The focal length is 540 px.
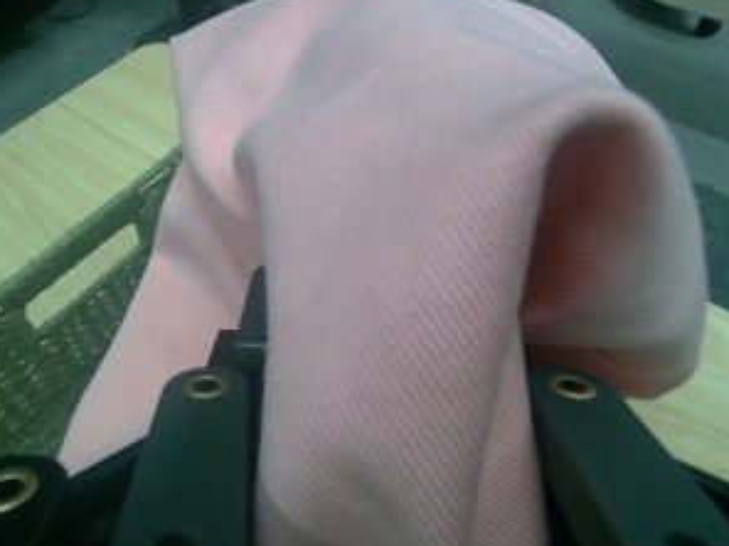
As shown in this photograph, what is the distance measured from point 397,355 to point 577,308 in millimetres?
38

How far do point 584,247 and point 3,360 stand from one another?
0.940 ft

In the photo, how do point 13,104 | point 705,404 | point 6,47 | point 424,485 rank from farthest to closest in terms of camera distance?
1. point 6,47
2. point 13,104
3. point 705,404
4. point 424,485

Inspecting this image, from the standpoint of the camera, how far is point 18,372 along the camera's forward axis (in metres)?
0.275

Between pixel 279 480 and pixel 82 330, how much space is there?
11.46 inches

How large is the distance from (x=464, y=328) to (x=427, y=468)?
1.7 cm

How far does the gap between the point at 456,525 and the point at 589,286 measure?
0.137 ft

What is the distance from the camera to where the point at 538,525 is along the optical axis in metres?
0.072

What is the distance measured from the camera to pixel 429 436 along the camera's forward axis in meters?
0.063

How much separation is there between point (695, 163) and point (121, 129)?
1.420 meters

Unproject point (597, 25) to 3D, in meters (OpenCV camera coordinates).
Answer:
(0.728, -0.781, 1.748)

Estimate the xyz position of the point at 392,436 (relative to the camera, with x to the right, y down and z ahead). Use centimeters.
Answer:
(0.3, 1.9, 6.3)

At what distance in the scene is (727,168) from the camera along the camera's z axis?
4.651 feet

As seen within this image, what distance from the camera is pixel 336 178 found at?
7.4 centimetres

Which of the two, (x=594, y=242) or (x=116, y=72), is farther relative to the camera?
(x=116, y=72)

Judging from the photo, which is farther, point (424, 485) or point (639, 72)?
point (639, 72)

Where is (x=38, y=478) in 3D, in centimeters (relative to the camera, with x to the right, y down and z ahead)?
(-3.8, 2.4, 5.9)

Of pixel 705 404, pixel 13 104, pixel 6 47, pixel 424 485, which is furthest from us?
pixel 6 47

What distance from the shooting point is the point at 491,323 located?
0.217ft

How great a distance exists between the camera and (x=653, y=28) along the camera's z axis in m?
1.759

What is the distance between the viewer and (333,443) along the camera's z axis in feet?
0.209

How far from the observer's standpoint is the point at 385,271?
6.7cm

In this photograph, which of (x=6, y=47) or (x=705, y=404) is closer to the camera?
(x=705, y=404)
